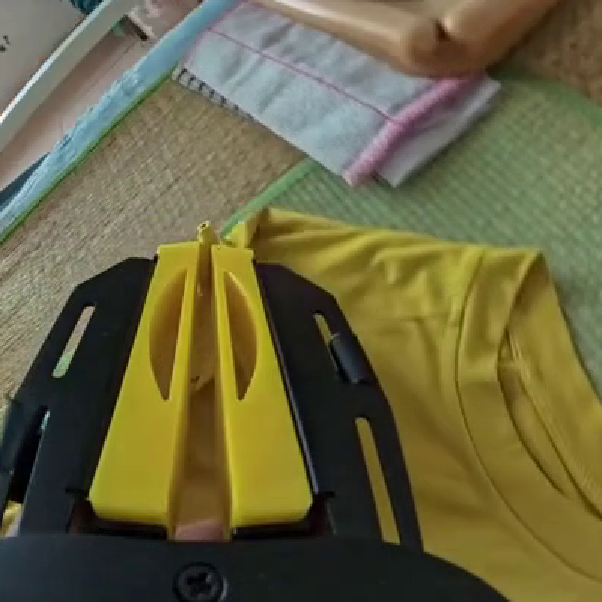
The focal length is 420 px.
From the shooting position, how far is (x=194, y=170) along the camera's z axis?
388 mm

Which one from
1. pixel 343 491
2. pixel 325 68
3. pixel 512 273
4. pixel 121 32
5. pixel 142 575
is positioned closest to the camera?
pixel 142 575

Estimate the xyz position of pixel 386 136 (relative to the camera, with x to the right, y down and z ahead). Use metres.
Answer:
(0.062, -0.111, 0.277)

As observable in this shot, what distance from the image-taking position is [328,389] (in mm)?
83

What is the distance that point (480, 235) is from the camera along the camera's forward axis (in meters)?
0.26

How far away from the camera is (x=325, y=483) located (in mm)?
68

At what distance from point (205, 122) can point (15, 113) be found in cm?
33.8

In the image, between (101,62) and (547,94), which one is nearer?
(547,94)

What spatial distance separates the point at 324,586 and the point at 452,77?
323 millimetres

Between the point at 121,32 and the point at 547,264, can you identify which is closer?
the point at 547,264

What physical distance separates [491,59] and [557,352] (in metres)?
0.20

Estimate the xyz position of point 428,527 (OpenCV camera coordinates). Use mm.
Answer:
(74, 123, 213)

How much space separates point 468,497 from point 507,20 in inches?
11.07

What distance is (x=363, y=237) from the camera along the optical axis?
10.98 inches

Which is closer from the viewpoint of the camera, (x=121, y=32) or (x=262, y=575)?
(x=262, y=575)

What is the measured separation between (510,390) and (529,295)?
0.05 metres

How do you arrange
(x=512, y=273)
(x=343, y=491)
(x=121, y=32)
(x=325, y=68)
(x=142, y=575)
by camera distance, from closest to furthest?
(x=142, y=575) → (x=343, y=491) → (x=512, y=273) → (x=325, y=68) → (x=121, y=32)

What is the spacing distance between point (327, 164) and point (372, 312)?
111 millimetres

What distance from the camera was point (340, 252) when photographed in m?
0.28

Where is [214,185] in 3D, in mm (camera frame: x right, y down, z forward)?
(-78, -106, 370)

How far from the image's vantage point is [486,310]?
0.23 meters

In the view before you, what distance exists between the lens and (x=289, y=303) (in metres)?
0.10

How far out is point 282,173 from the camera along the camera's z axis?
0.34 meters
